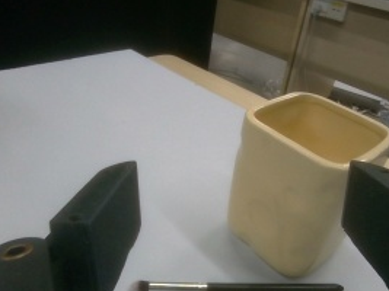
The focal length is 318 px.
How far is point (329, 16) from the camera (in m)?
1.483
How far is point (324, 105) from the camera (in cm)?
24.5
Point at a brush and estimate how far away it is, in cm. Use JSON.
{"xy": [236, 287], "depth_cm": 22.7}
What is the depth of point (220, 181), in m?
0.326
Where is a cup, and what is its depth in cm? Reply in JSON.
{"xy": [305, 179], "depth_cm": 18.7}
